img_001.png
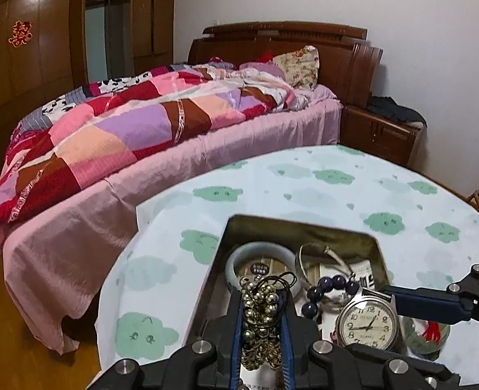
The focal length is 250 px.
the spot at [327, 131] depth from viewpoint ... 1471 millimetres
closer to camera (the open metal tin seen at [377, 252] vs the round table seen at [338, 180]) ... the open metal tin
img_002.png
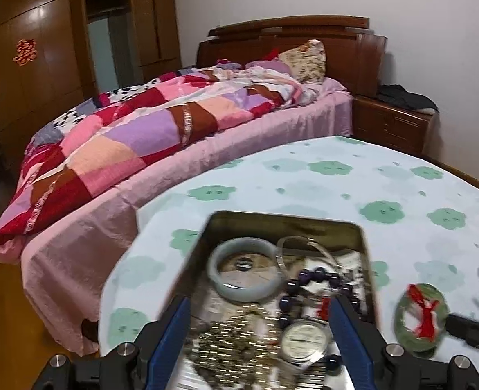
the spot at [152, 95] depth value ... 1080 millimetres
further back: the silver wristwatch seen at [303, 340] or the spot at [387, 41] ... the spot at [387, 41]
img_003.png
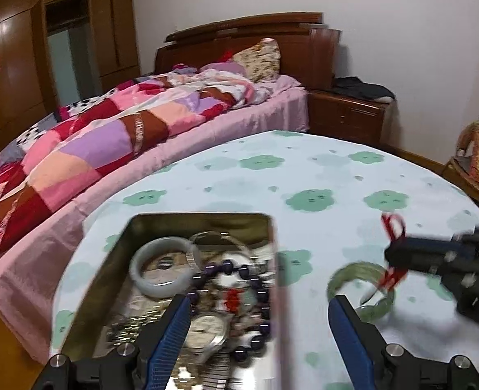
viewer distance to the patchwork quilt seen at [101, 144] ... 777 millimetres
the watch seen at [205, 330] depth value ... 153 millimetres
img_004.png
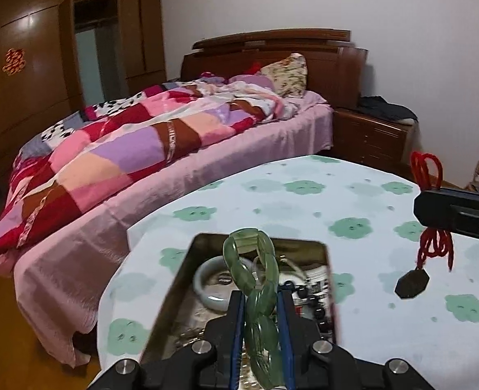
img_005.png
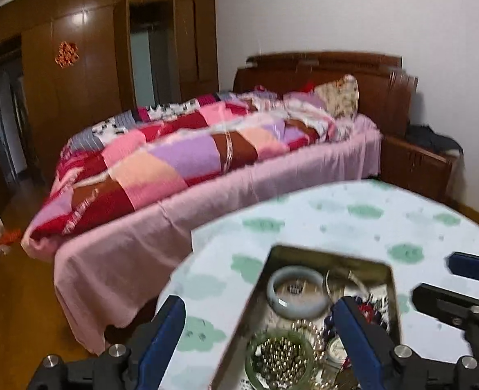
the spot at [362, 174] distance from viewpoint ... 1437 millimetres
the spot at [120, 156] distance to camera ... 948 millimetres
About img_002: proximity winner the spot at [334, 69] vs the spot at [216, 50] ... the spot at [334, 69]
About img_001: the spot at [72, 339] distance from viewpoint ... 643 millimetres
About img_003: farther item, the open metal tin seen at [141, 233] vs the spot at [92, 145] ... the spot at [92, 145]
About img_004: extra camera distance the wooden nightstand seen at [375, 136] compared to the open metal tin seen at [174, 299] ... 1188 millimetres
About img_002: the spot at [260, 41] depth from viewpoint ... 1947 millimetres
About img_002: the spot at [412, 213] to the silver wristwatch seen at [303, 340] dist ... 241 millimetres
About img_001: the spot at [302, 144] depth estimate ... 1295 millimetres
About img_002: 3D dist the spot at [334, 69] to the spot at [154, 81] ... 1446 millimetres
